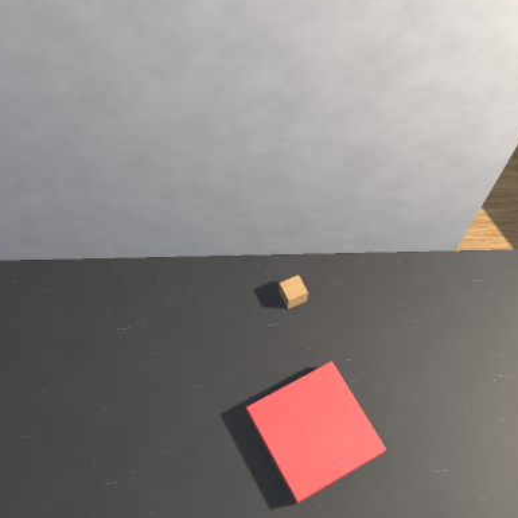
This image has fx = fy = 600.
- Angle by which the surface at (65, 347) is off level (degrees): 0°
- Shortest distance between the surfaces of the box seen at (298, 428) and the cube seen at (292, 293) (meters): 0.12 m
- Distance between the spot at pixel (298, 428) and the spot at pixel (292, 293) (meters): 0.22 m
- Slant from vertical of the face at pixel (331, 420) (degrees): 90°
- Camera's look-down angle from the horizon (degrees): 62°
